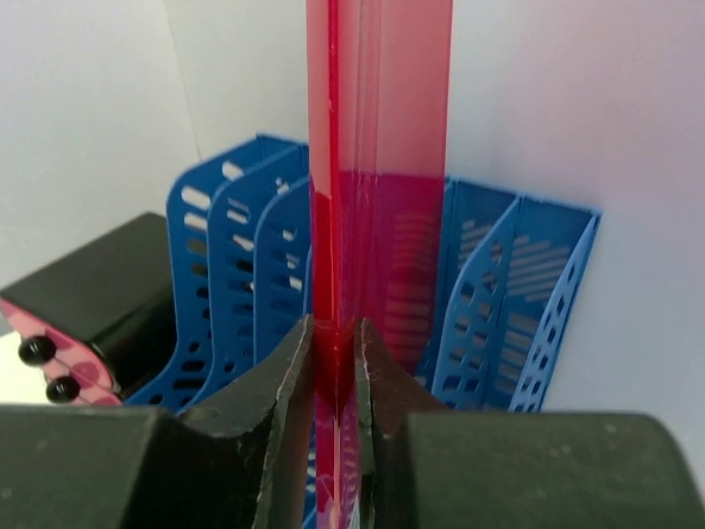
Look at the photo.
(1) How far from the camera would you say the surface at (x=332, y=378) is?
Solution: 123 millimetres.
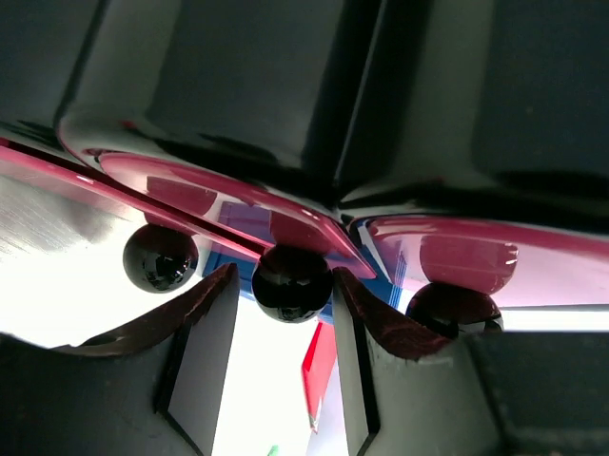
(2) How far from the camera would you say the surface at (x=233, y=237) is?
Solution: 145 millimetres.
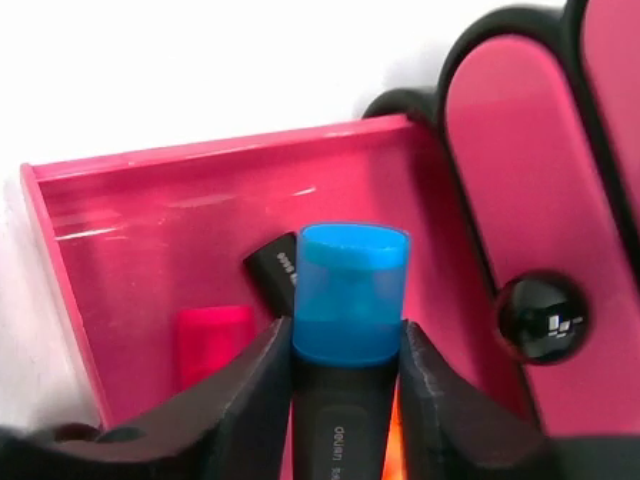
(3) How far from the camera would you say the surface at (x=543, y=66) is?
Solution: 163 millimetres.
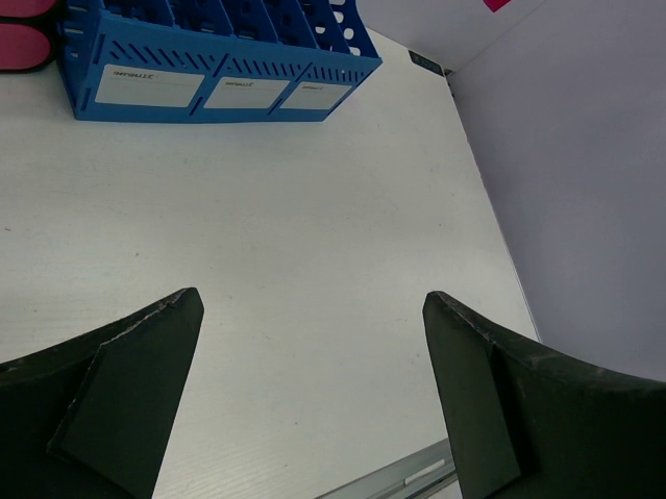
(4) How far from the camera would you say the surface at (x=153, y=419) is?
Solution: 110 millimetres.
